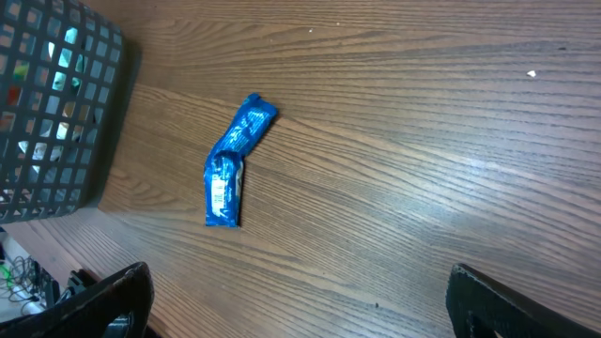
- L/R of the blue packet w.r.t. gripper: left
